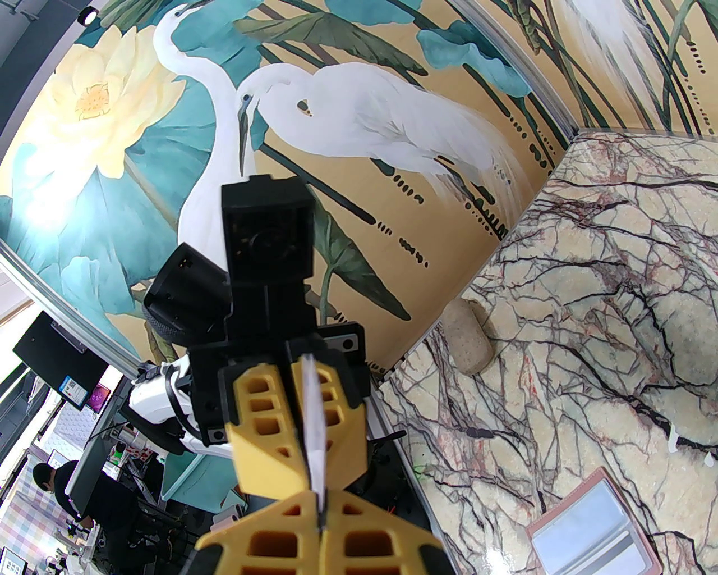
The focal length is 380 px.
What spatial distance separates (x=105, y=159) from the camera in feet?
1.89

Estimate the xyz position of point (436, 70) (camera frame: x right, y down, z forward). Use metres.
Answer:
(0.216, -0.422, 0.605)

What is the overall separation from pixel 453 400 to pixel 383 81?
55.8cm

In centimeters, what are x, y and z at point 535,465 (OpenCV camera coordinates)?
(23.9, 19.8, 33.8)

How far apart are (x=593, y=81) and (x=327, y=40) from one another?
1.692 feet

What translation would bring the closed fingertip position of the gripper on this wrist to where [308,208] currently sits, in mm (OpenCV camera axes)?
(-10, -85, 76)

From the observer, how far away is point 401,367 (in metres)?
0.68

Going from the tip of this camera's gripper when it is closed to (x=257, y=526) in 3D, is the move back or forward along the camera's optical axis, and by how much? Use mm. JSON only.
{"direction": "back", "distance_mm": 23}

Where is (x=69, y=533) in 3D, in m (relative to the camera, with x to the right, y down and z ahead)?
(-2.183, 2.082, 2.056)

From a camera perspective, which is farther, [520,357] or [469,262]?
[469,262]

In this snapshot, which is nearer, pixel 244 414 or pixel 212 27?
pixel 244 414

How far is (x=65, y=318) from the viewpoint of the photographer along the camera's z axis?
2.060 ft

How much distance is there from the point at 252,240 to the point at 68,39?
3.19m

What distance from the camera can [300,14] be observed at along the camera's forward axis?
542 mm

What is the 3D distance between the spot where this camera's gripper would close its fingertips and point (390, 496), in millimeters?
452

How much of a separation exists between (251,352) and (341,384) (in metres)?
0.06

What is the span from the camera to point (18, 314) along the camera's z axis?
3.23m

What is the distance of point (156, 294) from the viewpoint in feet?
0.80

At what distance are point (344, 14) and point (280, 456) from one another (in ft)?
2.33

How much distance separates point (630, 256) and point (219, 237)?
2.179 ft

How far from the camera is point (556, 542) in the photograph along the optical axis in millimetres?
244

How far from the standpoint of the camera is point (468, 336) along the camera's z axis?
53.5 cm

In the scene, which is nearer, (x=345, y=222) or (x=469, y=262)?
(x=345, y=222)

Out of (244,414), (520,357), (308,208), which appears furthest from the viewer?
(520,357)

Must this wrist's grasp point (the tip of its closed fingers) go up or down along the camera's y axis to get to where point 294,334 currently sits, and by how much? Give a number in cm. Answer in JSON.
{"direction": "up", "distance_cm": 2.4}

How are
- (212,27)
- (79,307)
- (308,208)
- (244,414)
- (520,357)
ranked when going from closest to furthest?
1. (244,414)
2. (308,208)
3. (520,357)
4. (212,27)
5. (79,307)

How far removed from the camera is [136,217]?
620 millimetres
